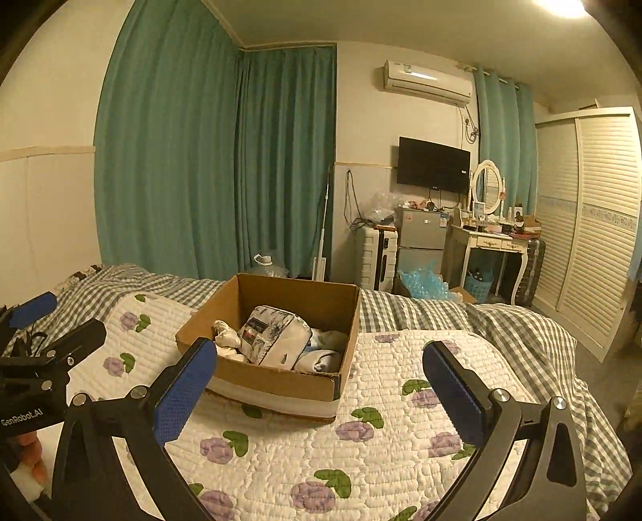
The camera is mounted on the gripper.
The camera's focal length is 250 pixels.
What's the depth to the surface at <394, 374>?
1.1 feet
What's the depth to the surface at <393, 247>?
6.0 feet
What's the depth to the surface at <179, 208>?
4.3 feet
